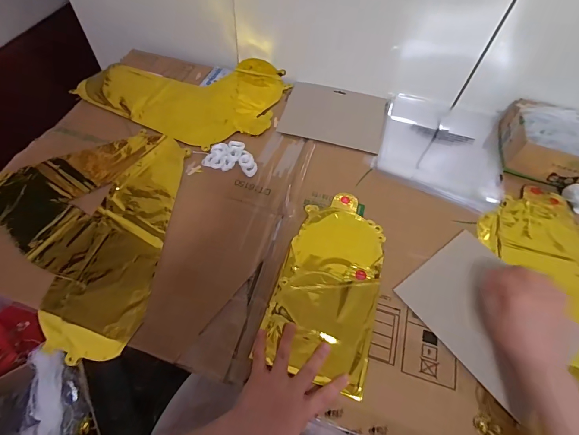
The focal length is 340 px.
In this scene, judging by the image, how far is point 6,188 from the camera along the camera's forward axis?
55.4 centimetres

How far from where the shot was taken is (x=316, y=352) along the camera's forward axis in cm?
44.6

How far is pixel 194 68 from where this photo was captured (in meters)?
0.730

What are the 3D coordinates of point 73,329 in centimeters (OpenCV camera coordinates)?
(-29.1, 14.9, 45.0)

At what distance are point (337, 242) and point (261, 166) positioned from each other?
19.3 cm

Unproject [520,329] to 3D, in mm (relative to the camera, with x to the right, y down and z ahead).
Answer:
(265, 127, 417)

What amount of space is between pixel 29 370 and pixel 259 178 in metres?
0.797

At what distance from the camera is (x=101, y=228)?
1.679ft

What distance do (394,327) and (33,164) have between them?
2.197ft

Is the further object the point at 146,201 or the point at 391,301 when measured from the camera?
the point at 146,201

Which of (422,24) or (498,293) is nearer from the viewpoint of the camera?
(498,293)

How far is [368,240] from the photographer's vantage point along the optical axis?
52.7 centimetres

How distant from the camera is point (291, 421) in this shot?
405 mm

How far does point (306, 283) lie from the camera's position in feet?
1.600

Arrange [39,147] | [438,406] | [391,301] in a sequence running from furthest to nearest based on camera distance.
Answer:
[39,147] > [391,301] > [438,406]

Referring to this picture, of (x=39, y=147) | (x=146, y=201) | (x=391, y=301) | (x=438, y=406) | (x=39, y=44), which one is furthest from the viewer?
(x=39, y=44)

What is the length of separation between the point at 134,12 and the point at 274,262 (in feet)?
2.977

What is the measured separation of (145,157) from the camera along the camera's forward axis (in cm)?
59.0

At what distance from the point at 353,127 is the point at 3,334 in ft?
3.410

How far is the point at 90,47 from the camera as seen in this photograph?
89.0cm

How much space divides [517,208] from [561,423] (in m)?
0.323

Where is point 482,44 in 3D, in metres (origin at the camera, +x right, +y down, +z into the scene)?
(0.331, -0.301, 0.584)

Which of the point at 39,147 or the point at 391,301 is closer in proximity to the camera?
the point at 391,301
